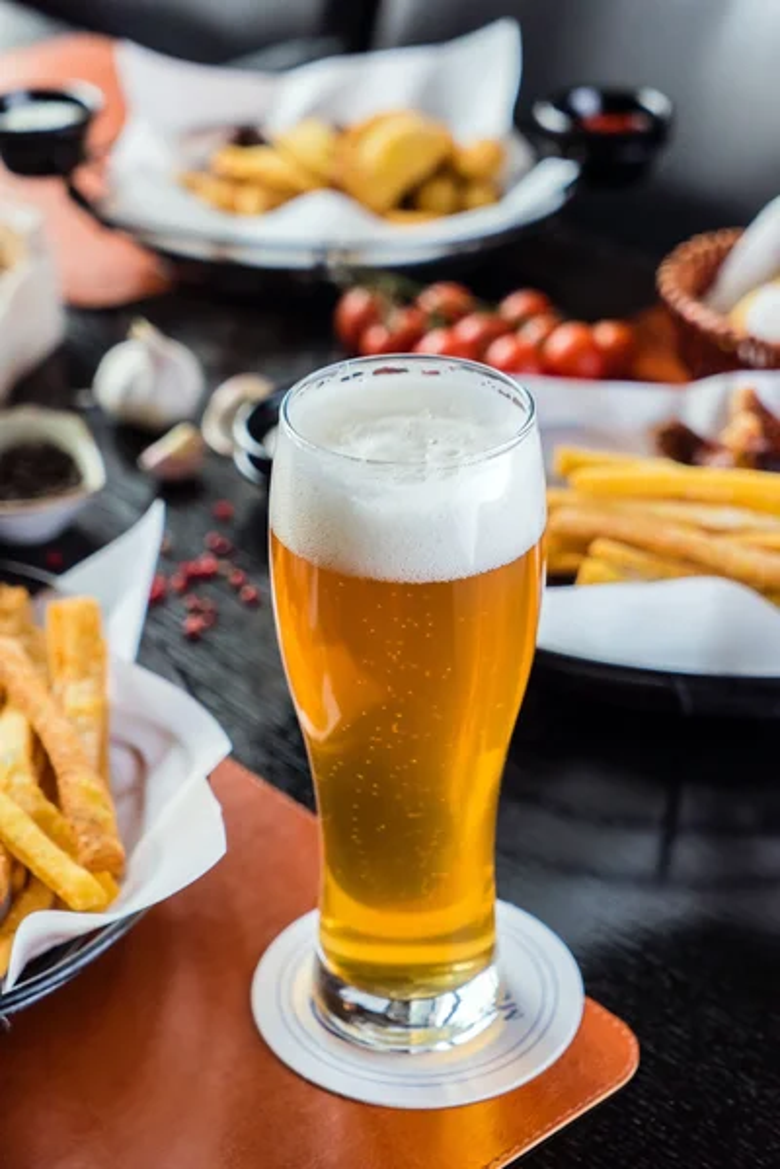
Give me the depth of the french fry at (80, 671). Measure in centimeters.

79.0

Is the black bowl at (605, 129) or the tall glass of beer at (406, 673) the nearer one?

tall glass of beer

the depth at the white paper liner at (340, 98)? Measure in centimeters.

133.2

